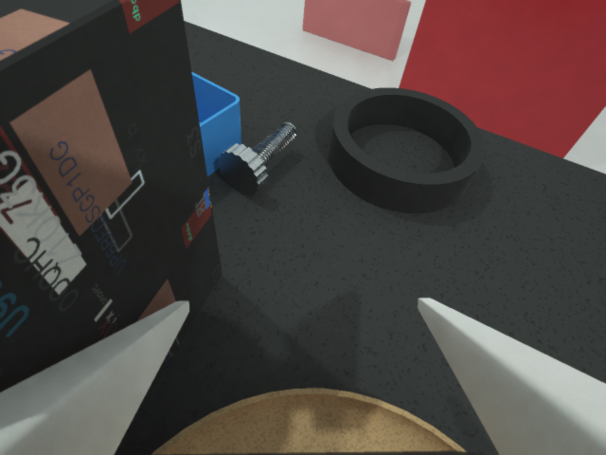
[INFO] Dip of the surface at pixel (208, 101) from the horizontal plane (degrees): 90
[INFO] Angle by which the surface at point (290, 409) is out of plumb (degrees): 48
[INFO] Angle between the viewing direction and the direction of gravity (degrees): 39
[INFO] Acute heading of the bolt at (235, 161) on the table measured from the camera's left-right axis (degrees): 57
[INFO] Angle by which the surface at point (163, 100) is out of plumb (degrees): 0
